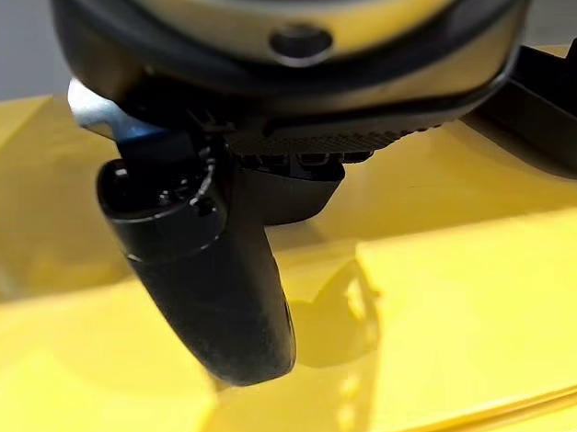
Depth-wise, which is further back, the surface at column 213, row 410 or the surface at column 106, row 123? The surface at column 213, row 410
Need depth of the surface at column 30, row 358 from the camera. 14.0 cm
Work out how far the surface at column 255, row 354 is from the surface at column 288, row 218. 12.0 cm
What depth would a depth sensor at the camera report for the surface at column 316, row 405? 11.8 cm
